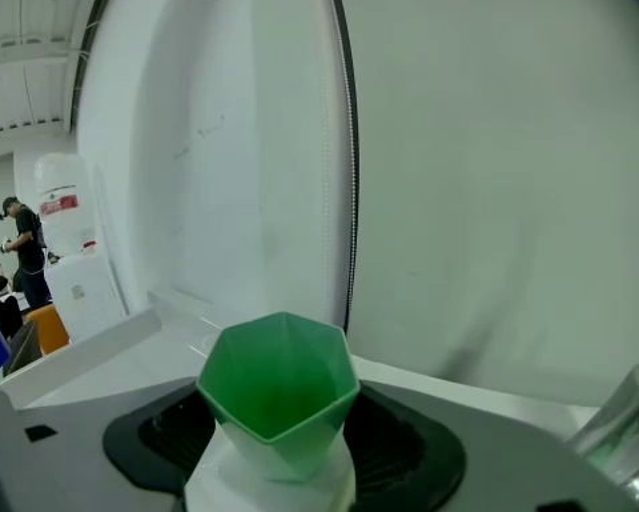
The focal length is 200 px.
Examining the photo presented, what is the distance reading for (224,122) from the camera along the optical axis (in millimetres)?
151

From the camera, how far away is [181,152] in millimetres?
191

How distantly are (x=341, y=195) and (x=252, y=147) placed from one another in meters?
0.151

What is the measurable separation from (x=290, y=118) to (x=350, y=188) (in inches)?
4.99

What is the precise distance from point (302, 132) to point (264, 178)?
77 millimetres

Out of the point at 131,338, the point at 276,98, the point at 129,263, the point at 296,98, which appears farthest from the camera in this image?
the point at 129,263

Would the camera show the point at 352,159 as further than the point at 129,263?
No

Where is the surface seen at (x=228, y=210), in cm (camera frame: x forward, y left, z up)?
(17.4, 8.3, 4.5)

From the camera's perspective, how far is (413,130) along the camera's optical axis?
21.5 cm

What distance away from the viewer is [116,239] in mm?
494

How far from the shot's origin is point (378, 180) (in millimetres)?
247

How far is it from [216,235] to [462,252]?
0.275 meters

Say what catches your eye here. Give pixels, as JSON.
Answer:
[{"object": "cup", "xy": [280, 394]}]

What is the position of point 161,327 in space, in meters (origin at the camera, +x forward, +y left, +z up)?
(0.240, 0.243, -0.109)

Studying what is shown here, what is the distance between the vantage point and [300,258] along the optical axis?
209 millimetres

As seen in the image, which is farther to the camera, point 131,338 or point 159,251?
point 159,251

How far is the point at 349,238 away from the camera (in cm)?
28.8

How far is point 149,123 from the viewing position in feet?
0.717
